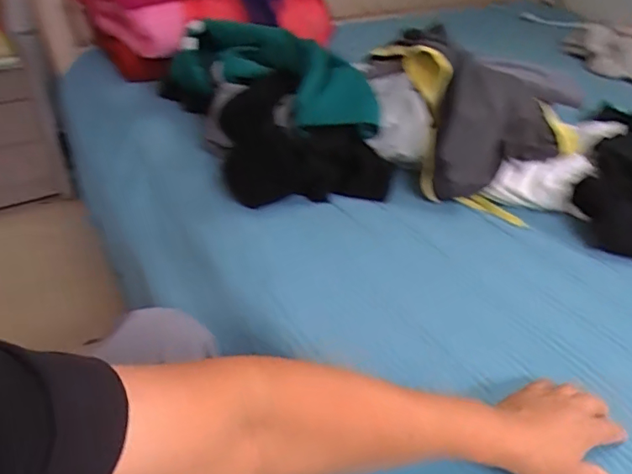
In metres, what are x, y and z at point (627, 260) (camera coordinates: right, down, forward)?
(0.449, 0.033, 0.736)

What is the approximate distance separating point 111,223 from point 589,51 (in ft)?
4.815

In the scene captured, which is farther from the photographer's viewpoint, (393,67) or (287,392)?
(393,67)

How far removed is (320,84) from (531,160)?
1.212 feet

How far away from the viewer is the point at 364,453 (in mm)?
366

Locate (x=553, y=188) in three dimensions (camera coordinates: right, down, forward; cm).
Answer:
(38.6, -7.9, 83.1)

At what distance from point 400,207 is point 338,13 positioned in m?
1.447

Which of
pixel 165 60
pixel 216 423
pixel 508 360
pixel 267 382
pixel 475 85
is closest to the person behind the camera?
pixel 216 423

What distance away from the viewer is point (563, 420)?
17.35 inches

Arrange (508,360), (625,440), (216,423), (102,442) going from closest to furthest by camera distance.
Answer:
(102,442) < (216,423) < (625,440) < (508,360)

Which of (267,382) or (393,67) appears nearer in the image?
(267,382)

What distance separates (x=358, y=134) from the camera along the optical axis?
0.856 meters

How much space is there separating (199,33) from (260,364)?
806 mm

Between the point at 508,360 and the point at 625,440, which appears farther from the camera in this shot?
the point at 508,360

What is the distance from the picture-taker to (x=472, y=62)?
0.844 meters

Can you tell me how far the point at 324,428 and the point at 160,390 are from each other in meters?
0.121

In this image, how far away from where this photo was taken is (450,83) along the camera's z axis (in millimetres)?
838

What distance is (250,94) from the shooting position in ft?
3.070

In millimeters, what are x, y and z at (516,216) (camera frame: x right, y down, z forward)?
(324, -33, 825)

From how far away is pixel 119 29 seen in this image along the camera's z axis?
42.31 inches

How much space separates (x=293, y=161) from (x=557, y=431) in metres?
0.593

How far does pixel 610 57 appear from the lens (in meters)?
1.539

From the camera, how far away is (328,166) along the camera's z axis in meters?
0.894
